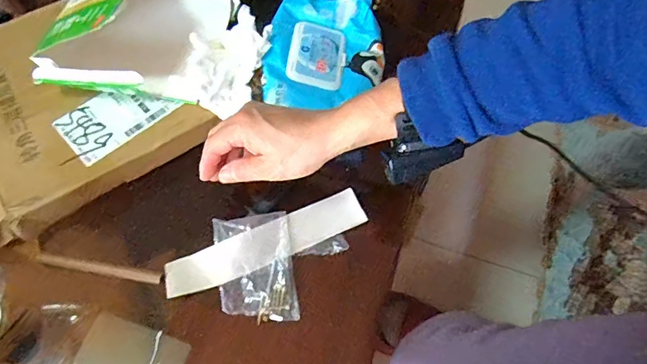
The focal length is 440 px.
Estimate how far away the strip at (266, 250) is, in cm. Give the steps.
Edges: (165, 286), (360, 204)
Actual size ≈ 21.0 cm
Size in pixels = √((360 - 165)² + (286 - 204)²) = 212 px
Depth = focal length × actual size / size in pixels = 440 × 21.0 / 212 = 43.6 cm
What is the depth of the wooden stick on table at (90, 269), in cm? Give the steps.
Edges: (34, 257), (162, 278)
Actual size ≈ 12.7 cm
Size in pixels = √((162 - 34)² + (278 - 257)²) = 130 px
Depth = focal length × actual size / size in pixels = 440 × 12.7 / 130 = 43.0 cm
